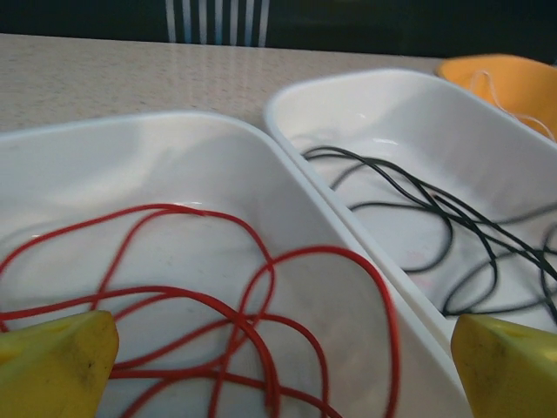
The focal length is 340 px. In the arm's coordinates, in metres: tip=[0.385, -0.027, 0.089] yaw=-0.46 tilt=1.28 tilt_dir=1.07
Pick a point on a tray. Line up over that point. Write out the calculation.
Tray: pixel (131, 166)
Going straight down, the gripper lands at: (258, 412)
Error right in the image ~ -0.083 m
Error up in the image ~ 0.111 m
Image right, in the arm's axes = (cos(yaw), sin(yaw)) = (cos(-0.46), sin(-0.46)) = (0.896, -0.444)
Image up, in the arm's axes = (-sin(yaw), cos(yaw)) = (0.444, 0.896)
Move = error right * image right + error up * image up = -0.083 * (0.896, -0.444) + 0.111 * (0.444, 0.896) = (-0.025, 0.136) m
New position = tip + move = (0.385, -0.027) + (-0.025, 0.136) = (0.360, 0.109) m
Distance to move = sqrt((-0.025)**2 + 0.136**2) = 0.138 m
Lined up before moving (within 0.02 m)? 0.138 >= 0.02, so no
